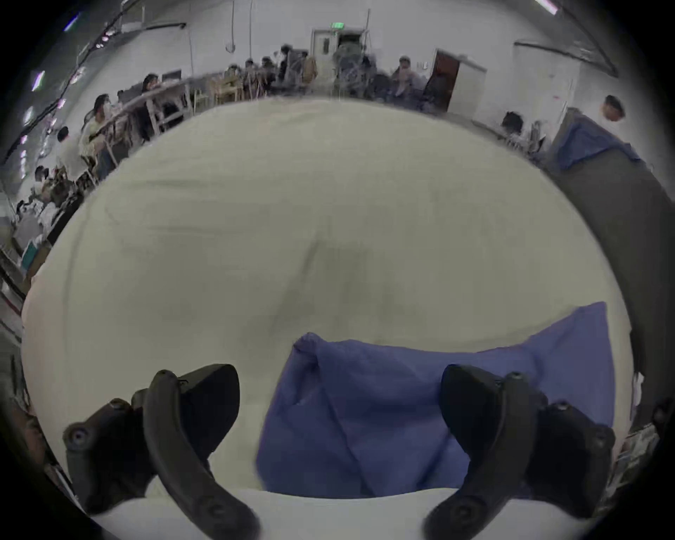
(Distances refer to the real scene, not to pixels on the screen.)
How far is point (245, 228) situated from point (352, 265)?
11.5 cm

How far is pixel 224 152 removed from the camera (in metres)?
0.301

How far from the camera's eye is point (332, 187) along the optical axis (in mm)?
237

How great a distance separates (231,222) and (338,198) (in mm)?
123

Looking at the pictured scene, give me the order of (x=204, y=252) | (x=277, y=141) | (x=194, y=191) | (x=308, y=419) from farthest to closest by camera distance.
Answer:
(x=277, y=141) → (x=194, y=191) → (x=204, y=252) → (x=308, y=419)

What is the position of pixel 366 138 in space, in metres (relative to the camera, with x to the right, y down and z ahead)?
(0.061, -0.279, 0.361)

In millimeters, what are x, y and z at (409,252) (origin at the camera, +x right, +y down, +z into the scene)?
(68, -17, 184)

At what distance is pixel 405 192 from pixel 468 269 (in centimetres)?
13.1

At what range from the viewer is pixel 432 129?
0.521 metres

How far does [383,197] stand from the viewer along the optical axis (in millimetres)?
234

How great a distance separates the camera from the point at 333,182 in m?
0.243

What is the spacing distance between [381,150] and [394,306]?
312mm

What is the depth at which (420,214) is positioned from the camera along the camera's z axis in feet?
0.725

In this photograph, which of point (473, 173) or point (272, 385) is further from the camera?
point (473, 173)

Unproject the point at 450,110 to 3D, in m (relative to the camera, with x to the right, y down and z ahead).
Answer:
(3.547, -5.027, 4.283)

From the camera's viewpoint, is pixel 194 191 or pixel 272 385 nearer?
pixel 272 385

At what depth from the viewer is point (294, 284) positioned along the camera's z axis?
153 millimetres

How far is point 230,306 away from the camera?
0.461 ft

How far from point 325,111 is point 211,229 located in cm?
56.0

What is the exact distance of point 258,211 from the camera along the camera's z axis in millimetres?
204

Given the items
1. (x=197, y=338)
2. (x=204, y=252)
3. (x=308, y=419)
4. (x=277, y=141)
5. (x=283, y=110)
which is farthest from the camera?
(x=283, y=110)

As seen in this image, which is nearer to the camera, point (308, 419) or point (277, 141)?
point (308, 419)

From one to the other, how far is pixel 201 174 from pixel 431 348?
0.380 metres
